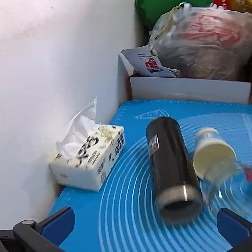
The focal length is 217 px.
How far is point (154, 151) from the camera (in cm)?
34.2
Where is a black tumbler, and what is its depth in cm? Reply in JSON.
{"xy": [172, 168], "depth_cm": 30.0}
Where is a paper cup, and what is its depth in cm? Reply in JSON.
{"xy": [214, 150], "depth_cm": 32.6}
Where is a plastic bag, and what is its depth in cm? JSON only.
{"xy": [205, 40], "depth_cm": 58.7}
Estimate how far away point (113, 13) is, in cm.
52.3
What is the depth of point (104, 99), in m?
0.548
